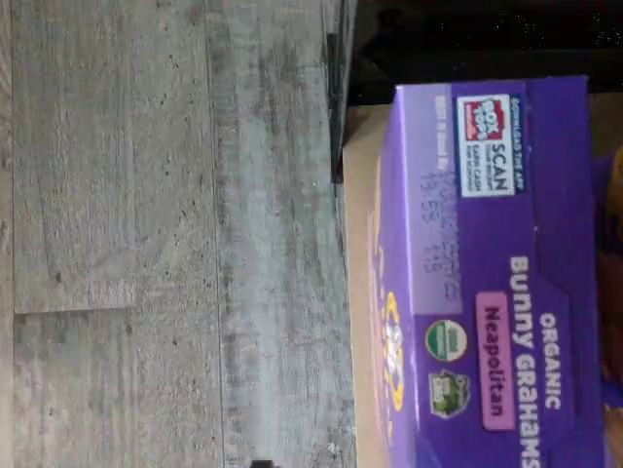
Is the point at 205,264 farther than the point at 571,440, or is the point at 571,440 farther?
the point at 205,264

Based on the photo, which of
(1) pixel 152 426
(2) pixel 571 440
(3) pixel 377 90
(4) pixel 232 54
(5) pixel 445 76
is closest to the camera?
(2) pixel 571 440

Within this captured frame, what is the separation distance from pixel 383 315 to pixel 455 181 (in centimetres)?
7.1

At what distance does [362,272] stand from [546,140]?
0.204 meters

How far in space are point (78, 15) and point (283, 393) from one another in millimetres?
310

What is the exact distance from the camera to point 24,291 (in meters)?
0.410

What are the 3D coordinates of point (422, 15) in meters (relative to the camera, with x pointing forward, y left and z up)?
(0.288, -0.050, 0.111)

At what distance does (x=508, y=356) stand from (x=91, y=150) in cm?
36.3

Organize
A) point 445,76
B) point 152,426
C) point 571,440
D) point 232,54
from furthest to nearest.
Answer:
point 232,54, point 152,426, point 445,76, point 571,440

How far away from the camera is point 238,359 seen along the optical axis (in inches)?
16.03

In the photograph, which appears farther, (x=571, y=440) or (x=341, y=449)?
(x=341, y=449)

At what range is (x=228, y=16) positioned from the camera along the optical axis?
0.432 meters

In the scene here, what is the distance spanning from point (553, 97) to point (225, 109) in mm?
314

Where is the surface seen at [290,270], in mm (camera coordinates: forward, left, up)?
(414, 21, -18)

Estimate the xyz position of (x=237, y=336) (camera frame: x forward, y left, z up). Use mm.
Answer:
(409, 58, -64)

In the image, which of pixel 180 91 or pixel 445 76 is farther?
pixel 180 91

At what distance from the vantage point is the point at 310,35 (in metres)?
0.432

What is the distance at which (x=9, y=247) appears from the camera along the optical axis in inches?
16.29

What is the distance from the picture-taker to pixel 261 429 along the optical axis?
40.2 centimetres

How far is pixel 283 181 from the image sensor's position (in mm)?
421

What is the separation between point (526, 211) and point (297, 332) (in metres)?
0.285

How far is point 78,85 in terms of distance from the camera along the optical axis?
0.426 m

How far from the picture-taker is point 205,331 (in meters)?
0.409
